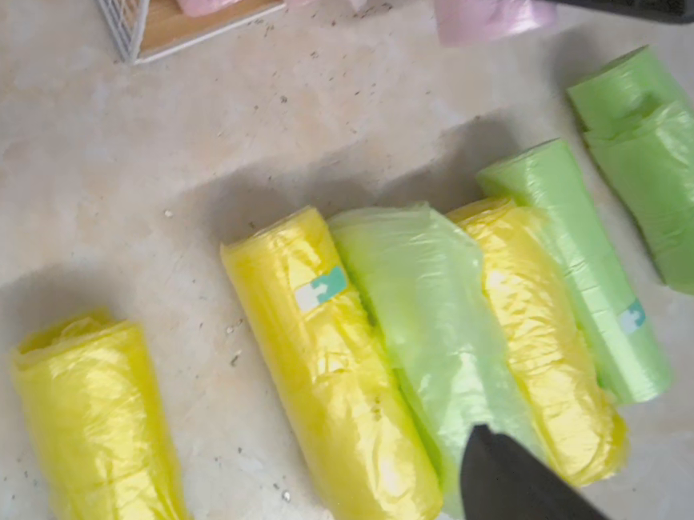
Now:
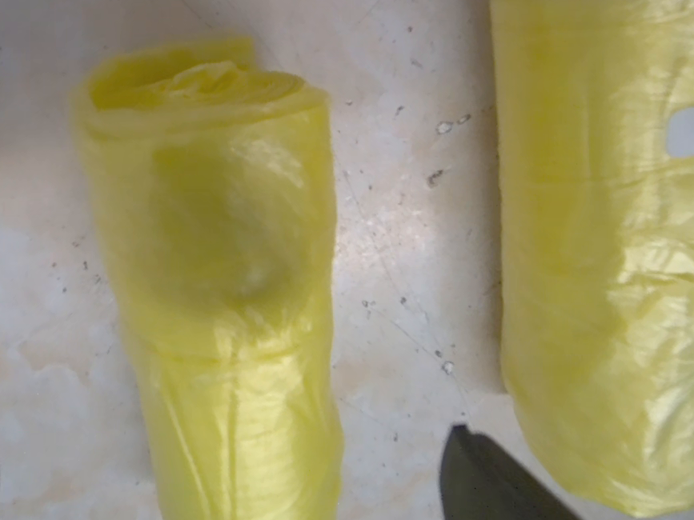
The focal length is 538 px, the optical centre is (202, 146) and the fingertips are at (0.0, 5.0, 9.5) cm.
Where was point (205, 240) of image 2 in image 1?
[82, 412]
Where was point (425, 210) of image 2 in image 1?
[235, 384]
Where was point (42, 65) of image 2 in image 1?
out of view
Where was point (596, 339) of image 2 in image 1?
[320, 424]
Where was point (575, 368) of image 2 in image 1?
[323, 450]
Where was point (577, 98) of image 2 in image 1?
[260, 295]
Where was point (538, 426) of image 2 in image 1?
[338, 509]
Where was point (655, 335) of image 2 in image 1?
[340, 408]
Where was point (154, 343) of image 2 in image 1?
[64, 486]
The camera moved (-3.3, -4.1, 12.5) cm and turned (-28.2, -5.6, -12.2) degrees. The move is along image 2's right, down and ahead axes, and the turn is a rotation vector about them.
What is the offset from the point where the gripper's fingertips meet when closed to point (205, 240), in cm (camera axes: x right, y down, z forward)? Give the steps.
In image 1: (82, 412)
Lens distortion: small, but non-square pixels can throw off triangulation
Depth by eye ≈ 10.5 cm
Right of the camera = (x − centre x) × depth / focal length = (205 − 202) × 10.5 / 538 = 0.1 cm
Down from the camera = (y − centre y) × depth / focal length = (240 − 146) × 10.5 / 538 = 1.8 cm
Offset = (right, down, depth) − fingertips = (0.1, 1.8, 10.5) − (0.0, 5.0, 9.5) = (0.1, -3.2, 1.0) cm
Between the fingers? no
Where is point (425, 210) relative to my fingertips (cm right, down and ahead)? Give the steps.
In image 1: (235, 384)
Lens distortion: small
Without the rotation = (235, 384) rotated by (28.2, 5.6, 12.2) degrees = (264, 114)
Disparity in x = 264 − 425 = -161 px
Pixels from centre = 264 − 202 = 62 px
Depth = (focal length × move right − pixels from centre × move ahead) / disparity = (538 × (-3.3) − 62 × 12.5) / (-161) = (-1775.4 − 775) / (-161) = -2550.4 / (-161) = 15.8 cm
Right of the camera = (x − centre x) × depth / focal length = (425 − 202) × 15.8 / 538 = 6.5 cm
Down from the camera = (y − centre y) × depth / focal length = (210 − 146) × 15.8 / 538 = 1.9 cm
Offset = (right, down, depth) − fingertips = (6.5, 1.9, 15.8) − (0.0, 5.0, 9.5) = (6.5, -3.1, 6.3) cm
Between the fingers? no
